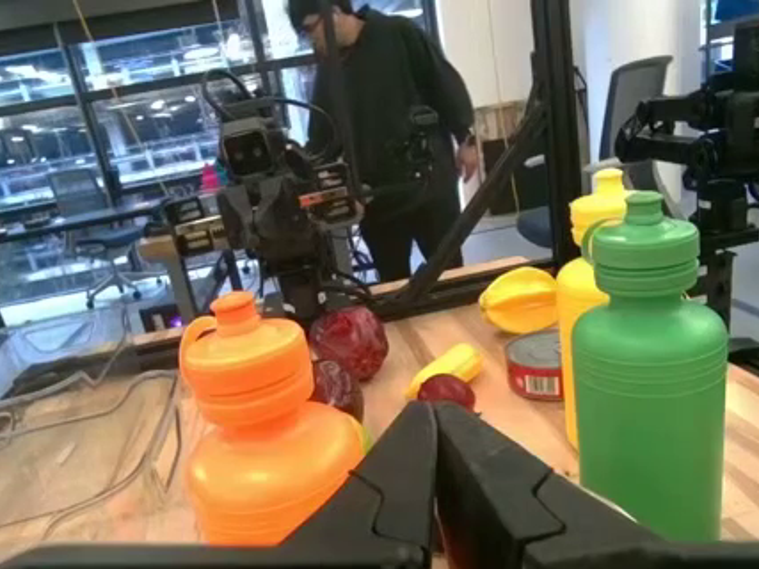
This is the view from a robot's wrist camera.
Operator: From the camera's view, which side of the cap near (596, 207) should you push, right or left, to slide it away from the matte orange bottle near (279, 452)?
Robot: left
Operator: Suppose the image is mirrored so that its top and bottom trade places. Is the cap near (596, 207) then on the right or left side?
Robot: right
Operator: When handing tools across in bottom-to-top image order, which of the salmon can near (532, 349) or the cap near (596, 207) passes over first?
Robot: the salmon can
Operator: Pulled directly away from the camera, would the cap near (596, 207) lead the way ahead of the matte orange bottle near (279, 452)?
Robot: yes
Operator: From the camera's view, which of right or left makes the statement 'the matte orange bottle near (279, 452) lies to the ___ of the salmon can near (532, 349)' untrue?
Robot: right
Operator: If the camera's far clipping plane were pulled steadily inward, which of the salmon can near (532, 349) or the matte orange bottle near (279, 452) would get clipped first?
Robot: the salmon can
